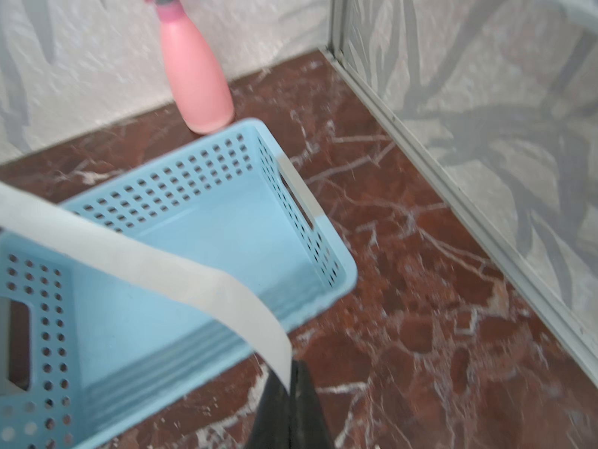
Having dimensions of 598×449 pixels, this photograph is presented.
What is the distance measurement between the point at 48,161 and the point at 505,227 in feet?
2.27

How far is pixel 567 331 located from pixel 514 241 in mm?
108

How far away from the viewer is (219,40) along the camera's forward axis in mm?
442

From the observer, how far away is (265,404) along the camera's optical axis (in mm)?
70

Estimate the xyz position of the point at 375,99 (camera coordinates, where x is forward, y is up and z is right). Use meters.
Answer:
(0.484, 0.219, 0.143)

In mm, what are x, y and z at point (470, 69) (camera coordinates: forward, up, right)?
(317, 174, 207)

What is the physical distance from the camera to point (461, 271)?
0.950 feet

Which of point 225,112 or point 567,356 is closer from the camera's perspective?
point 567,356

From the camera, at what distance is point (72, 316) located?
0.28 metres

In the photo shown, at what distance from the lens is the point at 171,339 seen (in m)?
0.27

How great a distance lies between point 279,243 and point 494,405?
0.25 metres

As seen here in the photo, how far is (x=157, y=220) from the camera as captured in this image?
32.1cm

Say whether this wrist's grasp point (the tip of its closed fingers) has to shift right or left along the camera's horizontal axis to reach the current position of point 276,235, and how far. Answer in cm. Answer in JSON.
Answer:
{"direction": "left", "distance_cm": 2.5}

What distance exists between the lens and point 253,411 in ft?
0.78

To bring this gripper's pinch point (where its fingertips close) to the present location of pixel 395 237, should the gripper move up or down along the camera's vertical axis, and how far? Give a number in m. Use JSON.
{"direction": "up", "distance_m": 0.037}

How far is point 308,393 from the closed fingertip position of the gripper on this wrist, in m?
0.02

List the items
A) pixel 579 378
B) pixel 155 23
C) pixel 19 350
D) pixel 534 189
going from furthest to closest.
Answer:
pixel 155 23 > pixel 534 189 > pixel 579 378 > pixel 19 350

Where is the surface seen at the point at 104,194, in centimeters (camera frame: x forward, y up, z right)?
(26.4, 3.1, -21.1)

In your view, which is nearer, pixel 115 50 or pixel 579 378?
pixel 579 378

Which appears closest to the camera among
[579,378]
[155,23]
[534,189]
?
[579,378]

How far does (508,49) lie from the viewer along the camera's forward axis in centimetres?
27.5

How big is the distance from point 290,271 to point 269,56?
0.41m

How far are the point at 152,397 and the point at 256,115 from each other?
14.94 inches

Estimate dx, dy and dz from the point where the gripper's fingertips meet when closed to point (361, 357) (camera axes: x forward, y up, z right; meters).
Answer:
(0.160, -0.073, 0.066)

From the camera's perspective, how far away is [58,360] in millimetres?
238

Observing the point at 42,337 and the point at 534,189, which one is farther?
the point at 534,189

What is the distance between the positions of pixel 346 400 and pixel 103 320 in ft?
0.91
